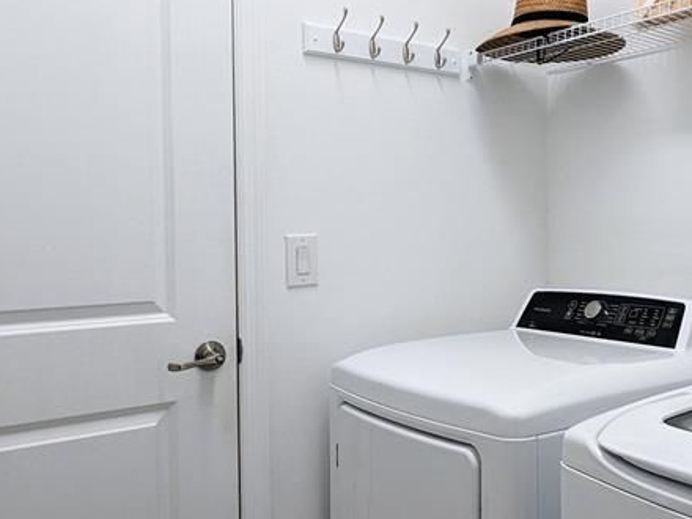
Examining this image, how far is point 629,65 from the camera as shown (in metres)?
1.97

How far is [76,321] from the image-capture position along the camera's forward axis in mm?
1702

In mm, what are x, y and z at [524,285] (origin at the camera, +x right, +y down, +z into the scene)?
(532, 77, 2239)

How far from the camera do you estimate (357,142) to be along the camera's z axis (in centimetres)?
195

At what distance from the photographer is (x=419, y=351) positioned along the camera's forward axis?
1.78 m

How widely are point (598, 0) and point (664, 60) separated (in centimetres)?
30

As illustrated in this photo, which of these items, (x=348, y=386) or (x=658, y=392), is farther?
(x=348, y=386)

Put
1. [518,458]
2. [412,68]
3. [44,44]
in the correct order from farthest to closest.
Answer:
[412,68], [44,44], [518,458]

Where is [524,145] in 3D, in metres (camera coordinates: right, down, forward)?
(0.53, -0.34, 2.22)

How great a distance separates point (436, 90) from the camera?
6.76ft

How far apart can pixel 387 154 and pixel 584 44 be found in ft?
1.88

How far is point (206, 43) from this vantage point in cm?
178

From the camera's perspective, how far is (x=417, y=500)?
1447 mm

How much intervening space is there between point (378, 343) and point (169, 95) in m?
0.77

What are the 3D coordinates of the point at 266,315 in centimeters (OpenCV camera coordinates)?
(-17, 13, 185)

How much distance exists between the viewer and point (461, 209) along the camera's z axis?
2.11 metres

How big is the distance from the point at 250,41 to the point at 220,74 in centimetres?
10

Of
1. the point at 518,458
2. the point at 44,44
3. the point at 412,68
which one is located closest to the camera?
the point at 518,458

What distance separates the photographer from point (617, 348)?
167 centimetres

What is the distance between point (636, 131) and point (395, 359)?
35.3 inches

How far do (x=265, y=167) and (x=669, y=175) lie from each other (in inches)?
39.4

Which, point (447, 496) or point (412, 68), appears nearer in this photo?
point (447, 496)

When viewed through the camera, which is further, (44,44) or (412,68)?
(412,68)
